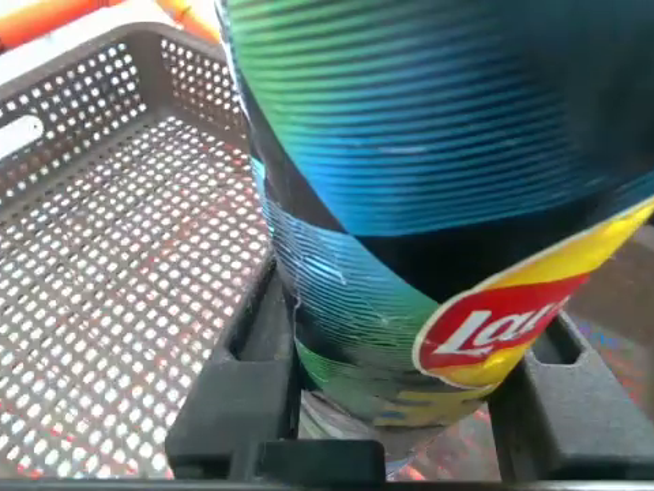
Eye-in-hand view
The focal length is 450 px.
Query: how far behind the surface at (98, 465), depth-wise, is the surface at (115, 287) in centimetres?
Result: 5.9
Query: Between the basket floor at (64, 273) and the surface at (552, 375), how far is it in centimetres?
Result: 35.7
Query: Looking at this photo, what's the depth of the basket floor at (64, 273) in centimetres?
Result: 34.4
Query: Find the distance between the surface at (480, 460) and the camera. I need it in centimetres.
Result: 26.2
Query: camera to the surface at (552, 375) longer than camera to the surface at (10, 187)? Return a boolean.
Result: False
